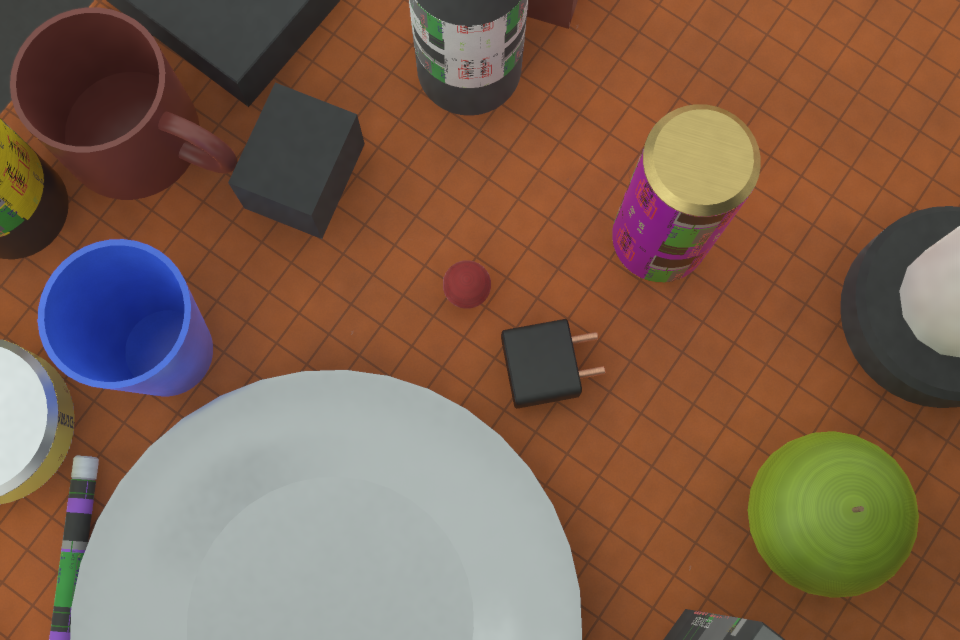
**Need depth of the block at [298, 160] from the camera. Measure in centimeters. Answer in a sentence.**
The range from the camera to the block at [298, 160] is 63.4 cm.

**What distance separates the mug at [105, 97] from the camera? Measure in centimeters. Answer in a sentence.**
The mug at [105, 97] is at a depth of 68.5 cm.

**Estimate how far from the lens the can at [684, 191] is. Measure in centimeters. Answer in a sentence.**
The can at [684, 191] sits 53.9 cm from the camera.

